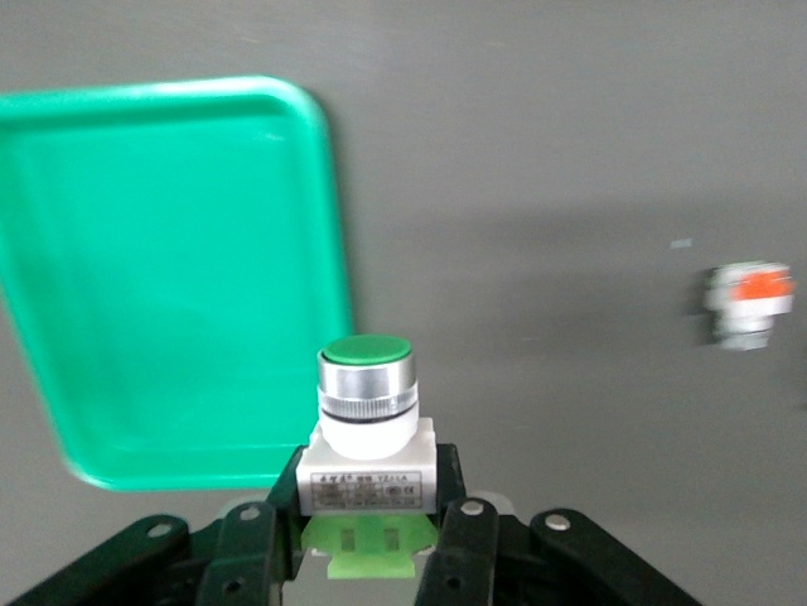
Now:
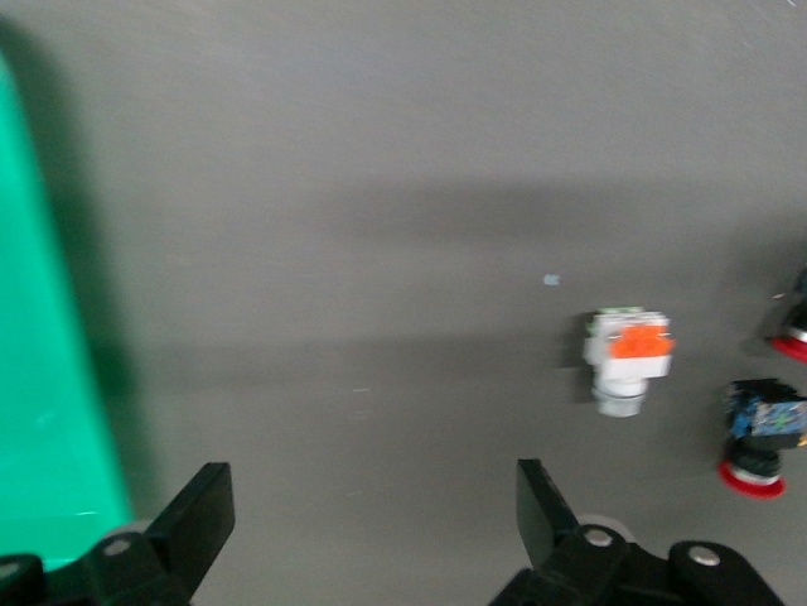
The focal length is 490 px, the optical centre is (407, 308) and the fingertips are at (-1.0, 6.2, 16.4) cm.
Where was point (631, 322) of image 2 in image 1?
[755, 269]
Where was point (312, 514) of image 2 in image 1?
[483, 445]
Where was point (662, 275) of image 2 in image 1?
[780, 232]
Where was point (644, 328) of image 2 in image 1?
[767, 274]
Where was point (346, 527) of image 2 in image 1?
[510, 456]
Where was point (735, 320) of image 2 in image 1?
out of view
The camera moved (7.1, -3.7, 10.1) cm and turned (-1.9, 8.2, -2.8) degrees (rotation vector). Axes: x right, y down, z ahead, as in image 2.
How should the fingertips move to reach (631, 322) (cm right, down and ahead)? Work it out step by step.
Same point in image 1: (755, 269)
Lens distortion: small
Corrected for the turn = (755, 269) rotated by (1.9, -8.2, 2.8) degrees = (661, 271)
Disparity in y = 271 - 322 = -51 px
Pixels from centre = 271 - 308 = -37 px
Depth = (focal length · move down - pixels from centre · move ahead) / disparity = (490 · (-3.7) - (-37) · 10.1) / (-51) = (-1813 - (-373.7)) / (-51) = -1439.3 / (-51) = 28.2 cm
Right of the camera = (x - centre x) · depth / focal length = (631 - 407) · 28.2 / 490 = 12.9 cm
Down from the camera = (y - centre y) · depth / focal length = (322 - 308) · 28.2 / 490 = 0.8 cm
Offset = (right, down, depth) - fingertips = (12.9, 0.8, 28.2) - (-1.0, 6.2, 16.4) = (13.9, -5.4, 11.8) cm
Between the fingers? no
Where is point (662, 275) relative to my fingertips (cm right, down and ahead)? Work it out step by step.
Same point in image 1: (780, 232)
Lens distortion: small
Corrected for the turn = (780, 232) rotated by (1.9, -8.2, 2.8) degrees = (684, 238)
Disparity in y = 238 - 275 = -37 px
Pixels from centre = 238 - 308 = -70 px
Depth = (focal length · move down - pixels from centre · move ahead) / disparity = (490 · (-3.7) - (-70) · 10.1) / (-37) = (-1813 - (-707)) / (-37) = -1106 / (-37) = 29.9 cm
Right of the camera = (x - centre x) · depth / focal length = (662 - 407) · 29.9 / 490 = 15.6 cm
Down from the camera = (y - centre y) · depth / focal length = (275 - 308) · 29.9 / 490 = -2.0 cm
Offset = (right, down, depth) - fingertips = (15.6, -2.0, 29.9) - (-1.0, 6.2, 16.4) = (16.6, -8.2, 13.5) cm
Between the fingers? no
